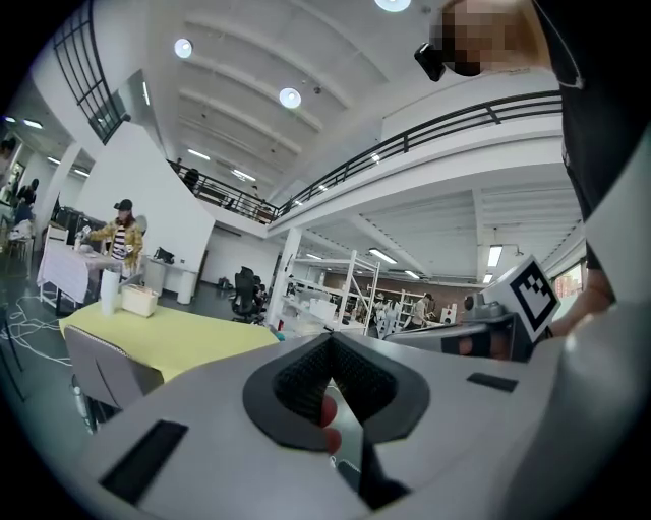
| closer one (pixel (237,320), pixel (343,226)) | pixel (237,320) |
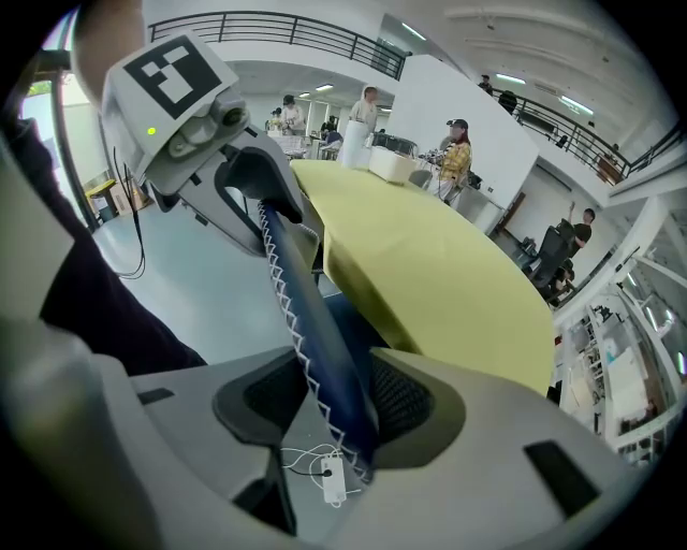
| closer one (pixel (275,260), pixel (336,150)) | pixel (275,260) |
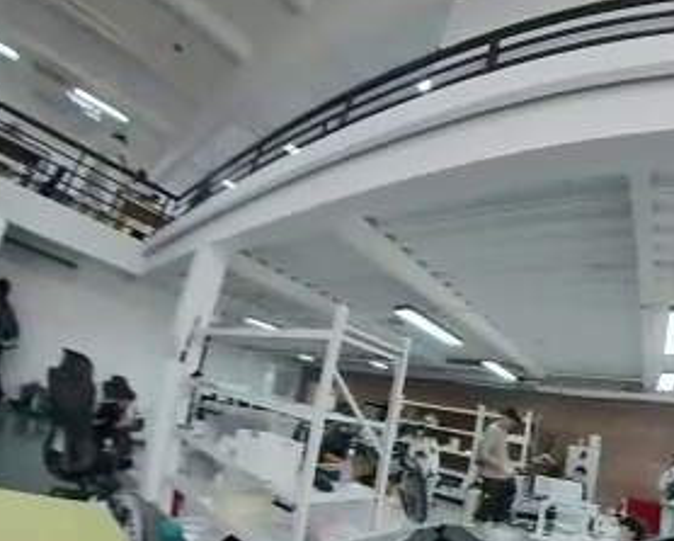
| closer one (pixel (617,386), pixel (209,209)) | pixel (209,209) |
